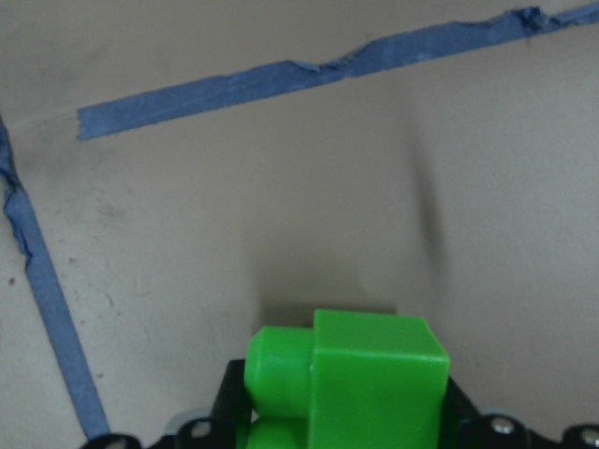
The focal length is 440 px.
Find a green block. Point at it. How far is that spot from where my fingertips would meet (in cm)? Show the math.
Where the fingertips would meet: at (333, 381), depth ≈ 16.0 cm
Green block: at (362, 376), depth ≈ 12.2 cm
Ahead = object depth − fingertip depth = 12.2 − 16.0 = -3.8 cm
Right of the fingertips ≈ 0.5 cm
Down from the fingertips ≈ -1.5 cm
Total distance = √(ahead² + right² + down²) = √((-3.8)² + 0.5² + (-1.5)²) = 4.1 cm
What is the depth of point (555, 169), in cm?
15.0
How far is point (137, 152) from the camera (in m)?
0.14
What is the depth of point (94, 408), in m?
0.16
